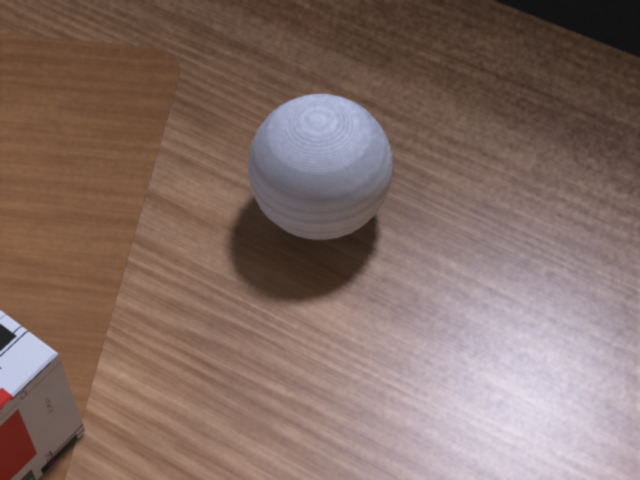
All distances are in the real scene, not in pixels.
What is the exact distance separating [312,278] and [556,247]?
98 mm

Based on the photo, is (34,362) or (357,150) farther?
(357,150)

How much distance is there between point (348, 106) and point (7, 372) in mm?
163

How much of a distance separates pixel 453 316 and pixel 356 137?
79 mm

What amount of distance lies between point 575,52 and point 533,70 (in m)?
0.022

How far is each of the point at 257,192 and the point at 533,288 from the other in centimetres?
11.4

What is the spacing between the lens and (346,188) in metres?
0.502

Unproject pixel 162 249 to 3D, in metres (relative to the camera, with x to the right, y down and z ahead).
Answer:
(-0.063, 0.004, 0.540)

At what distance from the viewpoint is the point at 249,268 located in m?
0.534

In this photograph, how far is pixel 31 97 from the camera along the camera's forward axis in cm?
58.9

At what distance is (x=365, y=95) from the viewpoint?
58.6cm

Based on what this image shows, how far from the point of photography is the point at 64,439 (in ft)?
1.580

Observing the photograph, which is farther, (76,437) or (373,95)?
(373,95)

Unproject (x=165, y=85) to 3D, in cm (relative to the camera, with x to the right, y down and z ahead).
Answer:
(-6.8, -6.8, 59.1)

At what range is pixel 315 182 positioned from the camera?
1.638 ft

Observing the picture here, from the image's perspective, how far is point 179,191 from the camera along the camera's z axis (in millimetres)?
557

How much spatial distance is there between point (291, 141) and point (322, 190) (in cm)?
2.2

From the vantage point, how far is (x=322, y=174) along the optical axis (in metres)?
0.498

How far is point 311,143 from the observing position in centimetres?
49.9

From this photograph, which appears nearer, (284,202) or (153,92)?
(284,202)

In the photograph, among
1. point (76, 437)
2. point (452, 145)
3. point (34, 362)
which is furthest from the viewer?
point (452, 145)

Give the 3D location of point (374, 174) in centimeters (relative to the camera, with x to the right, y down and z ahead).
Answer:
(2.1, -2.5, 50.7)

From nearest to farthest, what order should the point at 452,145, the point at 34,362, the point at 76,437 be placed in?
the point at 34,362, the point at 76,437, the point at 452,145
